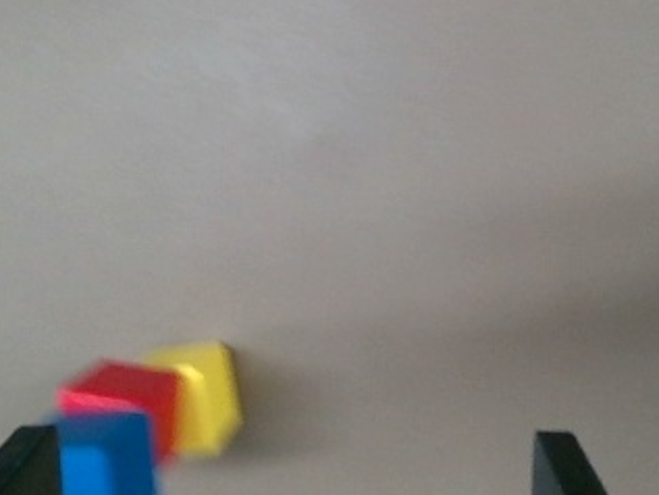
The yellow cube at (202, 394) is how far from the camera in cm? A rough figure will do. Digits only.
47
The spot at (335, 107) is how far from the camera in cm? A rough figure will do. Digits only.
47
The blue block at (107, 483) is how far from the camera in cm? A rough figure will do. Digits only.
38
The red block at (121, 389) is how far from the camera in cm? A rough figure will do. Digits only.
44
The spot at (194, 40) is how far from the camera in cm? A rough figure will do. Digits only.
48
The spot at (138, 186) is how far from the camera in cm? A rough figure will do. Digits only.
50
